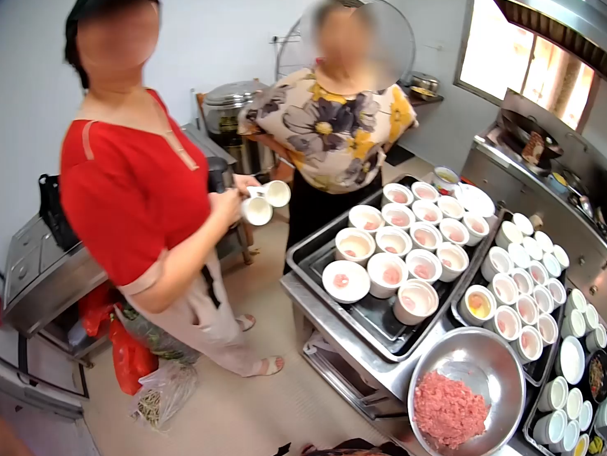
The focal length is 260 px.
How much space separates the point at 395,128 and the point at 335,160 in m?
0.26

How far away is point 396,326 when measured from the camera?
54.9 cm

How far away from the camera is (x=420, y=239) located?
0.67m

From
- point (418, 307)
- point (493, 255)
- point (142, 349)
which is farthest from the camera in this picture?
point (142, 349)

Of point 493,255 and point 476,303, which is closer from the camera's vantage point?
point 476,303

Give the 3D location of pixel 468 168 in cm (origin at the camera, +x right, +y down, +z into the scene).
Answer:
(111.7, -41.4, 143.6)

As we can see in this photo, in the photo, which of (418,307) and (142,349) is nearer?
(418,307)

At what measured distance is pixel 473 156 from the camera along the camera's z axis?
1.36 m

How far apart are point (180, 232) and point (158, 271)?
3.63 inches

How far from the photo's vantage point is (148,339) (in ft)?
3.19

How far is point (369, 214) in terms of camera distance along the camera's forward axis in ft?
2.33

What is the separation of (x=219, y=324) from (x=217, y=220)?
1.084 feet

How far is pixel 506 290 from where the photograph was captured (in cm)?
51.8

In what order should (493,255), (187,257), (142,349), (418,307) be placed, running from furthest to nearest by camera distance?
(142,349) > (493,255) > (418,307) > (187,257)

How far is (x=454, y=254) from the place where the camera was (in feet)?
2.00

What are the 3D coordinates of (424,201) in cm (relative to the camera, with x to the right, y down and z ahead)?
(38.3, -8.7, 74.1)

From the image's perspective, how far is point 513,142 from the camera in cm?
123.6

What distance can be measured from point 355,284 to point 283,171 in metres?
1.14

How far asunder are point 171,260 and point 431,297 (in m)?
0.54

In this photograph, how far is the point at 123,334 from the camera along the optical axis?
0.97 m

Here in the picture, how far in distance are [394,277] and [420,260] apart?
90mm

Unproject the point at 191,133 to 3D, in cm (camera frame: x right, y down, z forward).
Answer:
(-67.9, -56.7, 136.0)
